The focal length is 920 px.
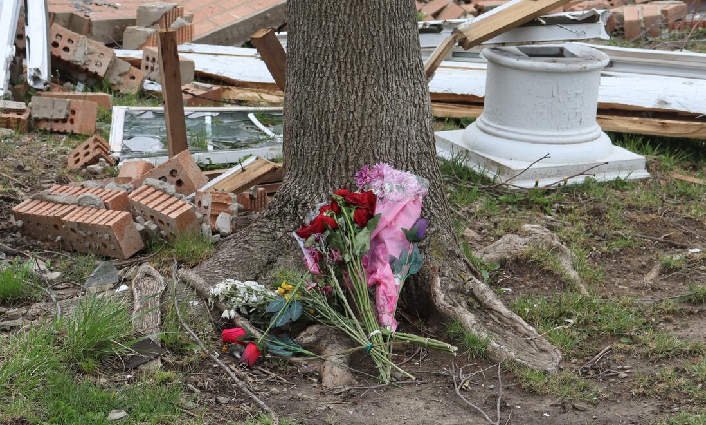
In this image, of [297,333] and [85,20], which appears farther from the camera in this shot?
[85,20]

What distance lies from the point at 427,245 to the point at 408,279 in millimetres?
172

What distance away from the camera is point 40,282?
4029mm

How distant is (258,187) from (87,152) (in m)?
1.23

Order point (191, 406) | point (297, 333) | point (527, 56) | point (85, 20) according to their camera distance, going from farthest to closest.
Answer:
point (85, 20), point (527, 56), point (297, 333), point (191, 406)

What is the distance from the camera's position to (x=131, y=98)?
699 cm

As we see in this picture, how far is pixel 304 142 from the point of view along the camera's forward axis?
12.9 feet

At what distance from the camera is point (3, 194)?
5.08m

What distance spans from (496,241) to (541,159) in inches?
39.3

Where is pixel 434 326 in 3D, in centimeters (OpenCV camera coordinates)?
(35, 49, 394)

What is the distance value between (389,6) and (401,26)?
0.37 ft

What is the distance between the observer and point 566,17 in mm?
6134

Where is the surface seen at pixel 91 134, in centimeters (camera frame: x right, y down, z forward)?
(-180, -53, 626)

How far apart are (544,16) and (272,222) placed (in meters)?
3.05

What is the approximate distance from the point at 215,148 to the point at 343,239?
2.40 m

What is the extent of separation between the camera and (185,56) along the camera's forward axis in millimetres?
7498

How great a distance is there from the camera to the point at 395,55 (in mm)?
3830

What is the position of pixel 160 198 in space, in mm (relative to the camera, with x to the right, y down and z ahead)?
(-965, -73, 4568)

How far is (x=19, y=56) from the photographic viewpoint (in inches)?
273

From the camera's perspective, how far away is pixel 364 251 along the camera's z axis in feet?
12.0

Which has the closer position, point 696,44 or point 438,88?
point 438,88

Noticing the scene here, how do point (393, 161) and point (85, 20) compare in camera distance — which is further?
point (85, 20)

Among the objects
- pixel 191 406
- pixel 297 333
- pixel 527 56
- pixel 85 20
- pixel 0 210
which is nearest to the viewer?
pixel 191 406
